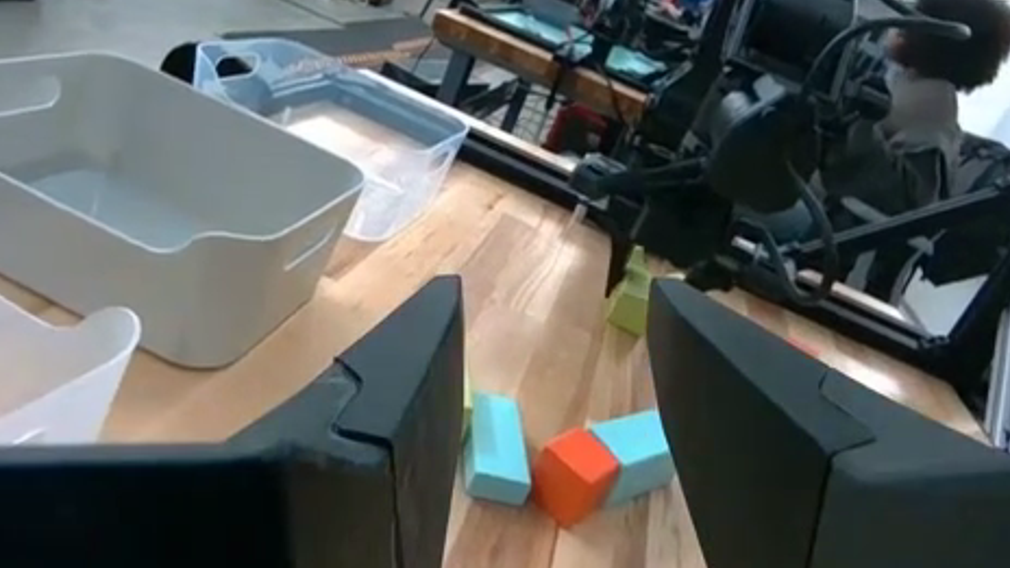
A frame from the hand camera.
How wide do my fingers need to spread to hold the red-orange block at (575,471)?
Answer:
roughly 4.4 centimetres
